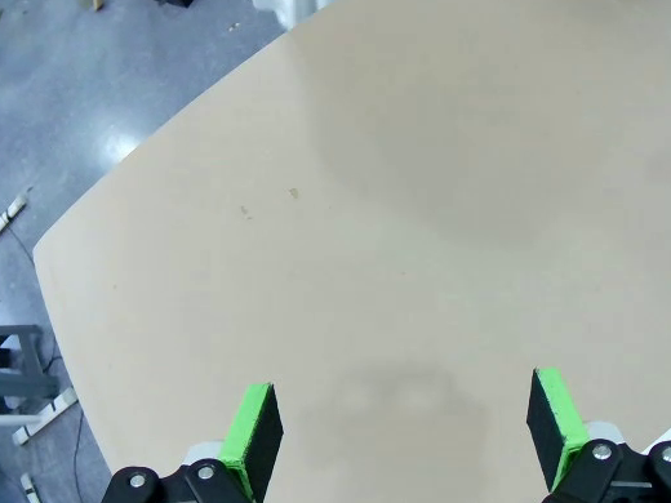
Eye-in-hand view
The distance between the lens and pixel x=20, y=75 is one hundred ninety-nine centimetres.
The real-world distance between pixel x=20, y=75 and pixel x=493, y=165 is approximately two hundred fifty-nine centimetres.
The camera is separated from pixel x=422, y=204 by forty-three centimetres.
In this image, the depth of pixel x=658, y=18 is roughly thirty-nine centimetres.
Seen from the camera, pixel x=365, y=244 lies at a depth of forty-four centimetres.
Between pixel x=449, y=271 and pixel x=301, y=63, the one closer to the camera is pixel x=449, y=271.
